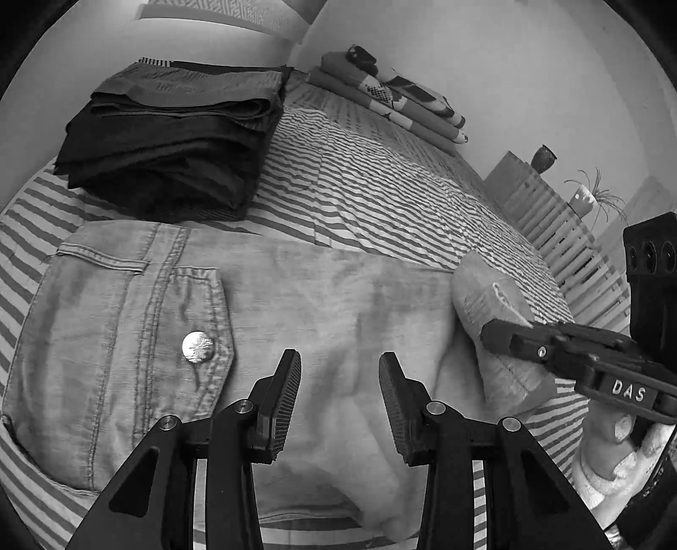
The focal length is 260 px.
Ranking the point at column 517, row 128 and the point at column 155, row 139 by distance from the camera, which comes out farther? The point at column 517, row 128
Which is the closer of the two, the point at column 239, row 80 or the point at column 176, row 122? The point at column 176, row 122
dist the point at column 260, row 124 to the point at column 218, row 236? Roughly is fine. Approximately 114 mm
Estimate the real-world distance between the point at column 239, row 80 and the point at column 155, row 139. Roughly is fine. Approximately 126 mm
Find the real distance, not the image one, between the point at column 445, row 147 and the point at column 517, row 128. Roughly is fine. Approximately 634 mm
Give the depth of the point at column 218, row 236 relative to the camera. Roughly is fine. Approximately 209 mm
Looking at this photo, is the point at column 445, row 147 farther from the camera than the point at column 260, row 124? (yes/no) Yes
